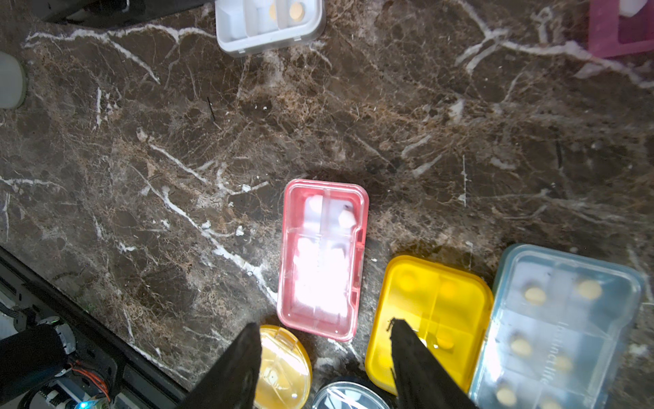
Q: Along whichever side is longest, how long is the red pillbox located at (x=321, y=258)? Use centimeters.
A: about 11.5cm
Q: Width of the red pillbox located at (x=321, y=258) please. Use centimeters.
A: about 6.7cm
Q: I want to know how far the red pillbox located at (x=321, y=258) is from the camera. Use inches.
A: about 7.3in
